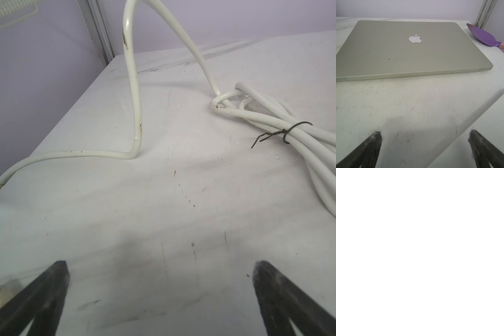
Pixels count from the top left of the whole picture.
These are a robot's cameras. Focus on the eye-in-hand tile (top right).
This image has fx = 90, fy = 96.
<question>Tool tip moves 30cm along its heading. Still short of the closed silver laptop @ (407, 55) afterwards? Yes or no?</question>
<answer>no</answer>
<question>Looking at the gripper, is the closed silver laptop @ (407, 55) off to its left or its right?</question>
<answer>left</answer>
